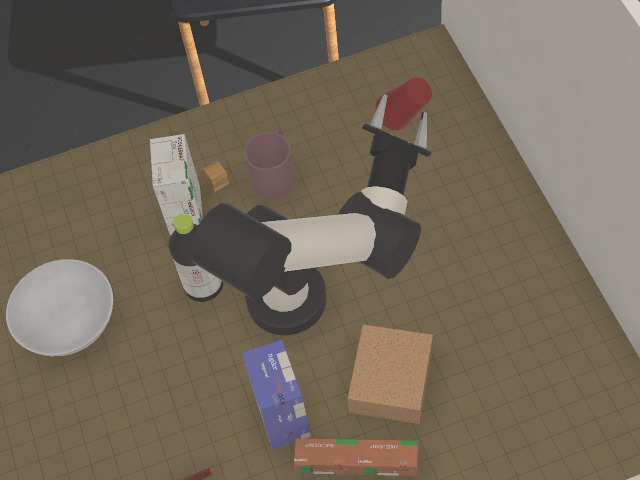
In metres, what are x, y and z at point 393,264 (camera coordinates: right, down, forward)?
(0.119, 0.040, 1.857)

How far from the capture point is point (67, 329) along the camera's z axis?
6.437 feet

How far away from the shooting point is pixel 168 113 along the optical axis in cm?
335.9

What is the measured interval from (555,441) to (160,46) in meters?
2.110

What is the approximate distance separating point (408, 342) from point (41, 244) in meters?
0.700

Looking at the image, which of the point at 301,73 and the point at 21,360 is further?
the point at 301,73

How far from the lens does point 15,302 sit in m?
1.946

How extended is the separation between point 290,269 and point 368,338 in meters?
0.197

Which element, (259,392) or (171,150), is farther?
(171,150)

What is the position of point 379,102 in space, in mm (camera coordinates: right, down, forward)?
(105, -242, 2006)

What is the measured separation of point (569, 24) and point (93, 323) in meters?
0.930

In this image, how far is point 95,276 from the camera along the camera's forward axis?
1.966m

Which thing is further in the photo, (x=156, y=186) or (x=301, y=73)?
(x=301, y=73)

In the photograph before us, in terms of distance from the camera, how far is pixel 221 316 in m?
1.958

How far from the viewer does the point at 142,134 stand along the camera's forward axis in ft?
7.135

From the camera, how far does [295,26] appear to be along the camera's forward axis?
3.499 meters

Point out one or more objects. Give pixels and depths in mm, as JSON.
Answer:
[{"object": "block", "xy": [216, 176], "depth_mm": 2063}]

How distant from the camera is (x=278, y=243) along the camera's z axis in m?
1.666
